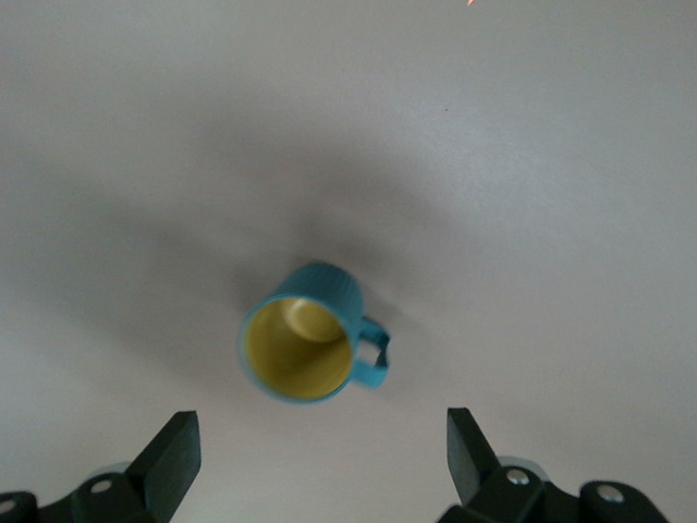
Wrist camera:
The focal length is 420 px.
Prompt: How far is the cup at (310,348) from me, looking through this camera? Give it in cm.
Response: 37.1

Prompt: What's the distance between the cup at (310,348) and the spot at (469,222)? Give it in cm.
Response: 17.4

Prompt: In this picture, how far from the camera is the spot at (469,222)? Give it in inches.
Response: 13.8

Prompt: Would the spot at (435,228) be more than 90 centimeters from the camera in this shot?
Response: No

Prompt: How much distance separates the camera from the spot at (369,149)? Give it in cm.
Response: 34.6

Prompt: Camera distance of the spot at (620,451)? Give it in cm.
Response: 38.2

